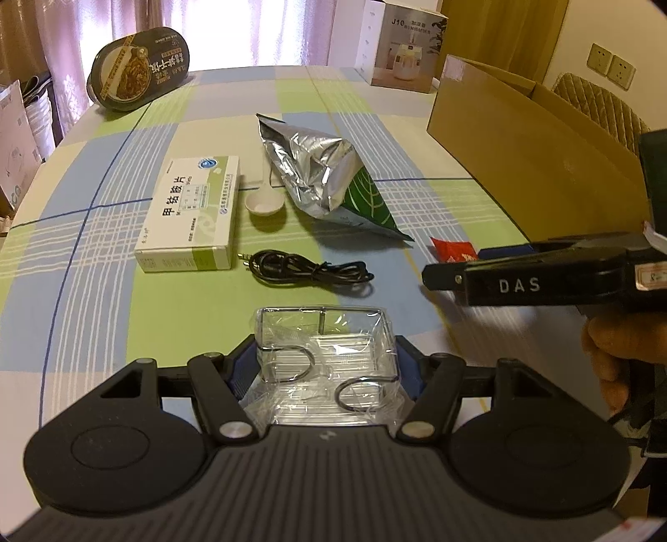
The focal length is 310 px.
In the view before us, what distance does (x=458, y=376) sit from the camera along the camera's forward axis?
0.08m

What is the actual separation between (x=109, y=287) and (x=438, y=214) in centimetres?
29.6

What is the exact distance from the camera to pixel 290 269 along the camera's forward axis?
0.687 ft

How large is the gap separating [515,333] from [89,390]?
0.30m

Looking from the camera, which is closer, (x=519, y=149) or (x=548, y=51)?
(x=519, y=149)

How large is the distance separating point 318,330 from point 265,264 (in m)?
0.08

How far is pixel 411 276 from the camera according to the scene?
0.23 meters

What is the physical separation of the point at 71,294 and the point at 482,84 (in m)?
0.46

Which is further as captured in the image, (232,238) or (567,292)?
(232,238)

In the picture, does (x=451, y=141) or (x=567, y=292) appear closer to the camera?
(x=567, y=292)

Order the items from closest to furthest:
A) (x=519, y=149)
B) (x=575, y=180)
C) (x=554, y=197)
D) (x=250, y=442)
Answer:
(x=250, y=442) < (x=575, y=180) < (x=554, y=197) < (x=519, y=149)

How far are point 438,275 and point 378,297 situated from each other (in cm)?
4.6

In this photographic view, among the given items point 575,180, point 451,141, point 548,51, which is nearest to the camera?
point 575,180

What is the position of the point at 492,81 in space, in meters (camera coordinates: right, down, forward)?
(0.183, -0.206, 0.268)

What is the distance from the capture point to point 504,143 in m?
0.28

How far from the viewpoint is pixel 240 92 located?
17.24 inches

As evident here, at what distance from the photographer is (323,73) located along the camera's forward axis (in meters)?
0.55

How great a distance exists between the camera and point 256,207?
0.25 meters

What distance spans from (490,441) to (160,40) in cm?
61.6

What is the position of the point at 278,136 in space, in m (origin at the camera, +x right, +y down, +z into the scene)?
(-0.048, -0.124, 0.278)

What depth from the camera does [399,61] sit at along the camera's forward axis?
492 mm

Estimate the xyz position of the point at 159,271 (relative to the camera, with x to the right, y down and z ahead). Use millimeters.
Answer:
(-123, 4, 203)

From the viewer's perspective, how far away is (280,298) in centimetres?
20.6
